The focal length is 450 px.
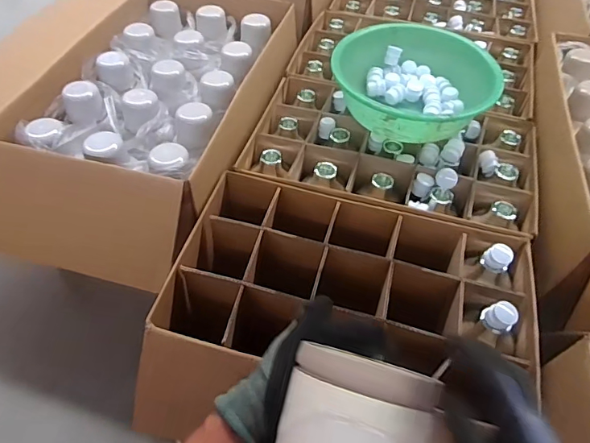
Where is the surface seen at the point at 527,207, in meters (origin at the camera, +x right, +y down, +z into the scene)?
(0.464, -0.027, 0.927)

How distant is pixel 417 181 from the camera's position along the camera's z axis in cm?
94.4

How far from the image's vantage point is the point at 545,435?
0.989ft

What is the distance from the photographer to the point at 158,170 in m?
0.839

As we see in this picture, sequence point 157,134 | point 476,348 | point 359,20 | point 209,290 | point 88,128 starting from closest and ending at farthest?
point 476,348 → point 209,290 → point 88,128 → point 157,134 → point 359,20

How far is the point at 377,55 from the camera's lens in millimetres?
1100

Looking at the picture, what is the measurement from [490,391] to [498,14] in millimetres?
1413

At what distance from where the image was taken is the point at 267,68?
106.6 centimetres

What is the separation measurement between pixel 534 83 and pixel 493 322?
74.6 cm

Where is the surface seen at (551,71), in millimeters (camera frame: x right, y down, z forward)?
(617, -360, 1132)

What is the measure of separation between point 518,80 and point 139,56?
0.982 metres

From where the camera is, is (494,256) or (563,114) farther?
(563,114)

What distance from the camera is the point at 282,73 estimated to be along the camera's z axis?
1.156 meters

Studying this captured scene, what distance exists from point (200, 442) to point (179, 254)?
1.364ft

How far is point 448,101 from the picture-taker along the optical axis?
1.051 m

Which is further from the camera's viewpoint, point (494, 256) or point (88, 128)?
point (88, 128)

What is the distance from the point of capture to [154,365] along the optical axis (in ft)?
2.268

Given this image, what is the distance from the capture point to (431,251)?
904mm

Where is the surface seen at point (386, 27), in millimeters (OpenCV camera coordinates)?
(211, -448, 1082)

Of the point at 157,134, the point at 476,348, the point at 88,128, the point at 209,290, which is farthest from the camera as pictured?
the point at 157,134

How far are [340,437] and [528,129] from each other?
0.934 metres

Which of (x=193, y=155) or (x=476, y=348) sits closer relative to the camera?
(x=476, y=348)

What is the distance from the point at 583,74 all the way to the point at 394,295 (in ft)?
2.736
